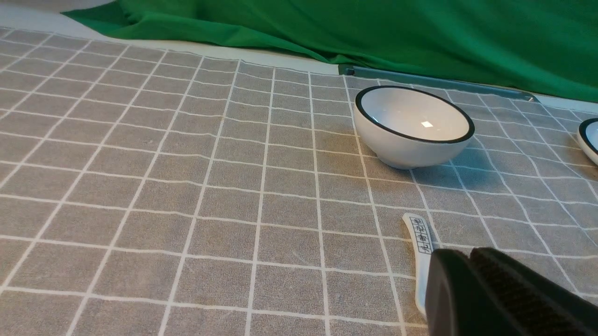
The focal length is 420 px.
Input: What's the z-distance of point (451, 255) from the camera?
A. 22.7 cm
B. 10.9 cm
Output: B
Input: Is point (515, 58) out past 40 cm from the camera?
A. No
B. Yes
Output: B
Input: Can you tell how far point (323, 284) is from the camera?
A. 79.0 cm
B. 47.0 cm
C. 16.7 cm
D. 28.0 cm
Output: D
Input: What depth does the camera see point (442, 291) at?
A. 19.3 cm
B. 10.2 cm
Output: B
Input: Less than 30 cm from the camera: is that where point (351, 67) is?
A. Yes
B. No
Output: B
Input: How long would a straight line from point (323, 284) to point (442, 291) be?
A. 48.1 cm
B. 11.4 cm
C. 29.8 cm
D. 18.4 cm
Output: D
